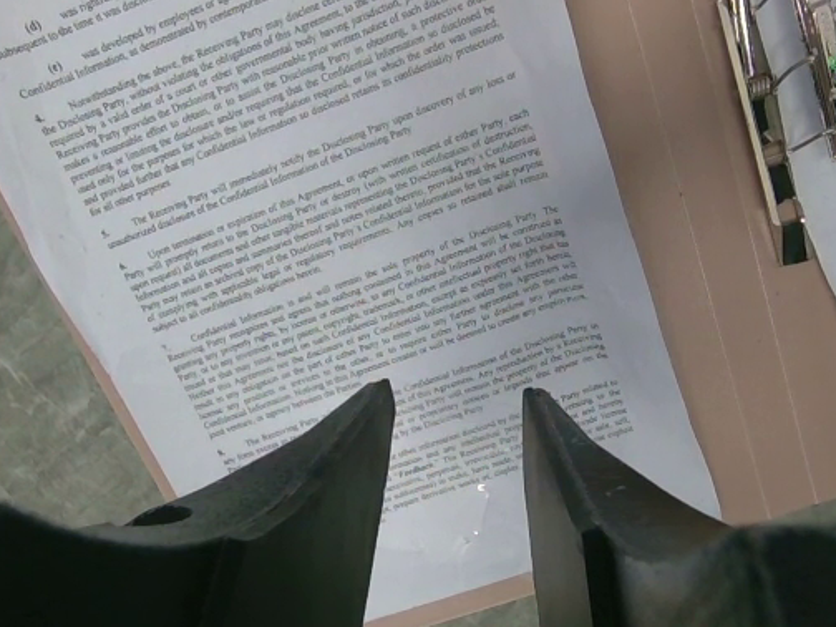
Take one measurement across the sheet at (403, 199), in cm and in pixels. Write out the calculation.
True span ≈ 20.7 cm
Edge pixels: (64, 303), (600, 139)
Span in pixels = √((600 - 64)² + (303 - 139)²) = 561 px
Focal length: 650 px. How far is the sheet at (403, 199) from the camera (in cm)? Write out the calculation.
Depth = focal length × true span / span in pixels = 650 × 20.7 / 561 = 24.0 cm
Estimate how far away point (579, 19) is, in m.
0.216
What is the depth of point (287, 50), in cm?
21.9
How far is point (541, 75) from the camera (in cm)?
21.9
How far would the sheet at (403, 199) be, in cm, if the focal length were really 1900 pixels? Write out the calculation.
Depth = focal length × true span / span in pixels = 1900 × 20.7 / 561 = 70.1 cm
